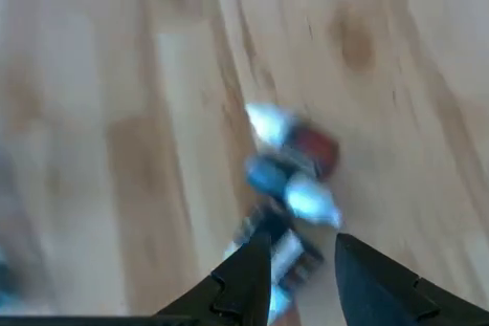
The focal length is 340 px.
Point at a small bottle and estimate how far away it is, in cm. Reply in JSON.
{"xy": [304, 146], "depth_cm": 16.0}
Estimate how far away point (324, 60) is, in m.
0.185
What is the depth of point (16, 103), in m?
0.234
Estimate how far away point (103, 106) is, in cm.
21.5
